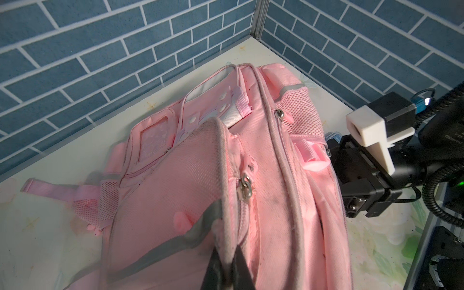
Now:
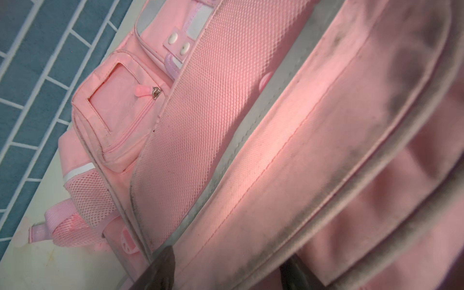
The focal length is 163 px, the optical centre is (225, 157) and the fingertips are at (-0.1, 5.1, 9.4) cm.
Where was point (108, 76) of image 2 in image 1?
[157, 122]
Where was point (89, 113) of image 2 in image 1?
[135, 142]
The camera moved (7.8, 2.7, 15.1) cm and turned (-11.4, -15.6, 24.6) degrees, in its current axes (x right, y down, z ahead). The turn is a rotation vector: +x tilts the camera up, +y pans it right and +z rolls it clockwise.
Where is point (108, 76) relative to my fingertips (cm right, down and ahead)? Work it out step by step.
In image 1: (157, 122)
Lens distortion: small
Without the rotation = (157, 122) rotated by (11.4, 15.6, -24.6) degrees = (187, 113)
Shift in x = 187 − 108 = 79 px
Pixels from centre = 187 − 225 = -38 px
Depth = (focal length × move right − pixels from centre × move ahead) ÷ shift = (163 × 7.8 − (-38) × 15.1) ÷ 79 = (1271.4 − (-573.8)) ÷ 79 = 1845.2 ÷ 79 = 23.4 cm
Right of the camera ≈ -16.9 cm
Down from the camera ≈ -11.0 cm
Offset = (right, down, depth) − fingertips = (-16.9, -11.0, 23.4) − (-0.1, 5.1, 9.4) = (-16.8, -16.1, 14.0) cm
Between the fingers? no
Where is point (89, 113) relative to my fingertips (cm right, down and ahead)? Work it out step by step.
In image 1: (135, 142)
Lens distortion: small
Without the rotation = (135, 142) rotated by (11.4, 15.6, -24.6) degrees = (180, 140)
Shift in x = 180 − 89 = 91 px
Pixels from centre = 180 − 225 = -45 px
Depth = (focal length × move right − pixels from centre × move ahead) ÷ shift = (163 × 7.8 − (-45) × 15.1) ÷ 91 = (1271.4 − (-679.5)) ÷ 91 = 1950.9 ÷ 91 = 21.4 cm
Right of the camera ≈ -18.0 cm
Down from the camera ≈ -5.5 cm
Offset = (right, down, depth) − fingertips = (-18.0, -5.5, 21.4) − (-0.1, 5.1, 9.4) = (-17.9, -10.6, 12.0) cm
Between the fingers? no
